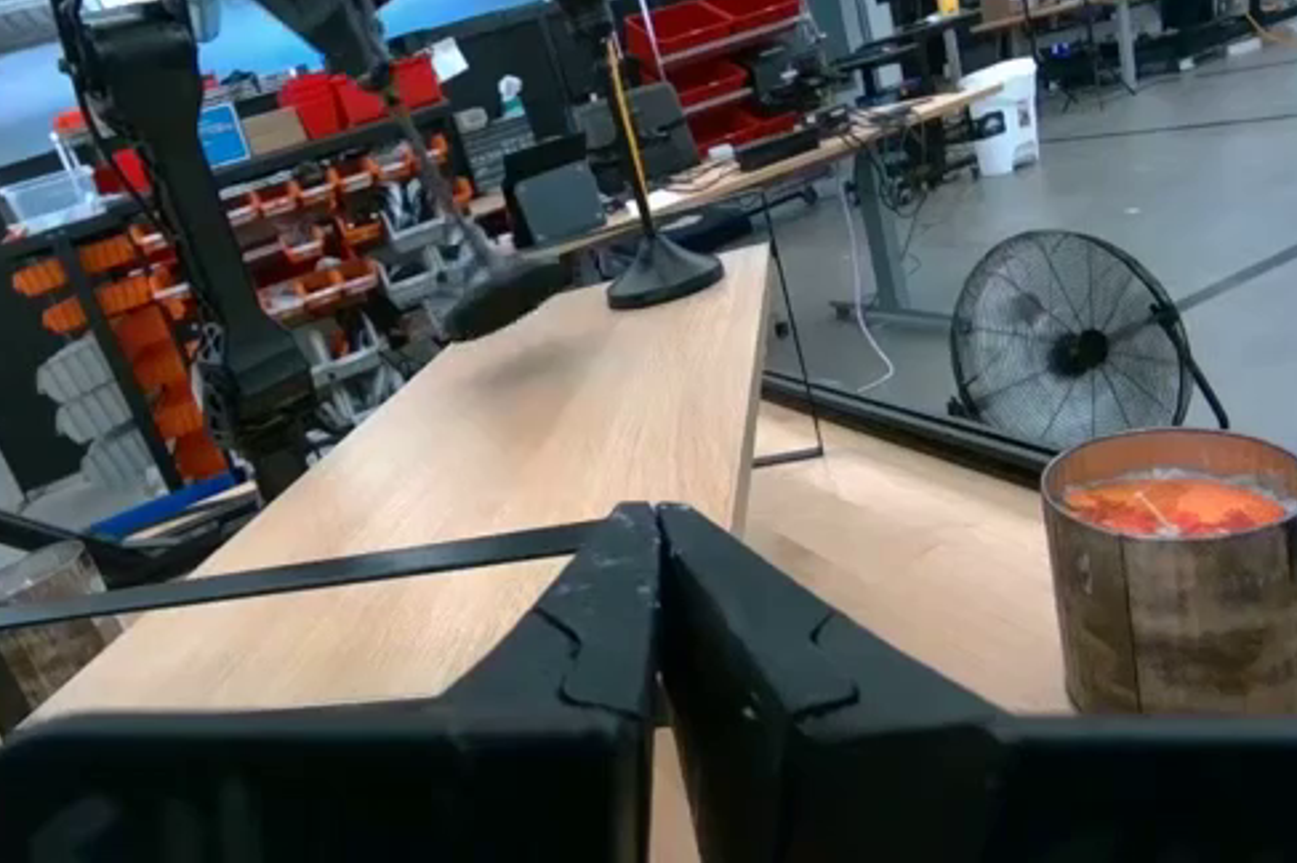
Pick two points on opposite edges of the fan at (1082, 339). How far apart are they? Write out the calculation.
Real size ≈ 46.4 cm
Edges: (952, 339), (1186, 339)
Apparent size = 1186 - 952 = 234 px
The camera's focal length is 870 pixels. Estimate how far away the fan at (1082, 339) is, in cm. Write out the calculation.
Depth = focal length × real size / apparent size = 870 × 46.4 / 234 = 172.5 cm
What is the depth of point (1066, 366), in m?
1.761
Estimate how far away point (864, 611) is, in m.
0.420
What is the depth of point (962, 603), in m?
0.404
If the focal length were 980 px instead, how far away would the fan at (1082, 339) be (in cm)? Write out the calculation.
Depth = focal length × real size / apparent size = 980 × 46.4 / 234 = 194.3 cm
